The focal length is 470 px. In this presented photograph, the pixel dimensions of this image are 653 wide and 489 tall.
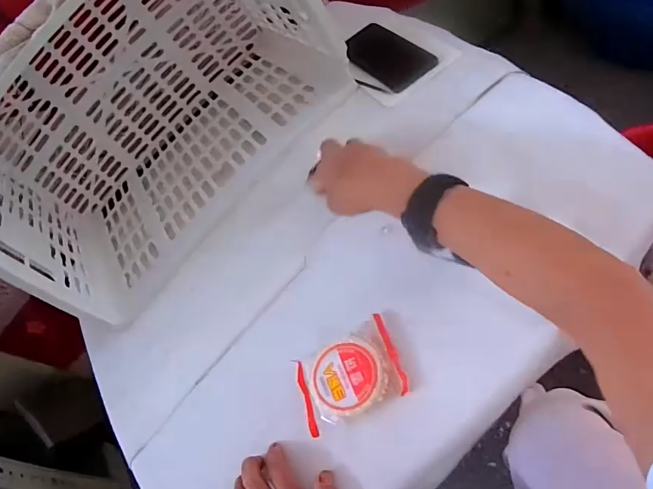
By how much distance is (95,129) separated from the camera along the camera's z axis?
692mm

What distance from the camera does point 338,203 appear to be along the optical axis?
17.37 inches

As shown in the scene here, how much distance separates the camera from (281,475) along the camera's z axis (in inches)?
15.90

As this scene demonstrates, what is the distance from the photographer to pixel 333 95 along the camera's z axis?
608mm

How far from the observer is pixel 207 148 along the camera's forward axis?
0.677m

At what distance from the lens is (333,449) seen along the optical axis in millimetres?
408

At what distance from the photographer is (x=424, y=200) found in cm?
36.9

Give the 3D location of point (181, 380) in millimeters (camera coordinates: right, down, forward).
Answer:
(-176, 156, 517)

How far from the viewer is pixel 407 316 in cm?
44.1

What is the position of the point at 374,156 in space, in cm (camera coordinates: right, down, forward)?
(4.4, -8.3, 43.2)

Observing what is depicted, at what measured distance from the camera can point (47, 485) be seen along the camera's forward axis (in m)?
0.839
